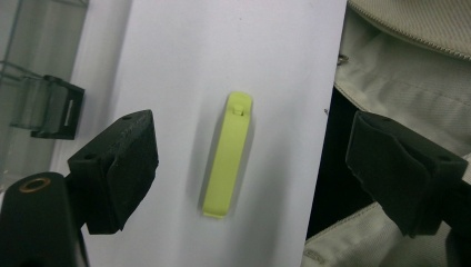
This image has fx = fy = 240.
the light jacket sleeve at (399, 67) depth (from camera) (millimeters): 185
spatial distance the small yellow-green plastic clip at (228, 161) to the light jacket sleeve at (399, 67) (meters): 0.16
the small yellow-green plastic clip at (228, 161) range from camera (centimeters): 13
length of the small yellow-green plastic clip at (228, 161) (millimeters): 68
